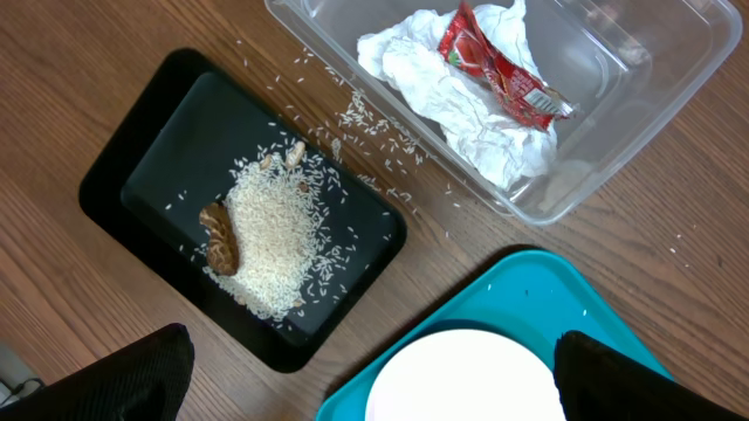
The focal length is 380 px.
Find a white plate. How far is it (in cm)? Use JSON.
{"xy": [464, 374], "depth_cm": 36.1}
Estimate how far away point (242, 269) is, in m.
0.379
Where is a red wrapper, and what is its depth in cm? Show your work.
Location: (531, 101)
Edges: (449, 25), (550, 122)
Span in the image = √((550 − 449)² + (122 − 25)²) = 140 px
Actual span ≈ 11.6 cm
Depth = focal length × actual span / span in the image = 380 × 11.6 / 140 = 31.5 cm
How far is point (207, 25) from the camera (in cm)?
37.1
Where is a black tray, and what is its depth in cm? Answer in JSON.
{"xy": [196, 126], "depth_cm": 37.5}
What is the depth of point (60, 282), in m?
0.401
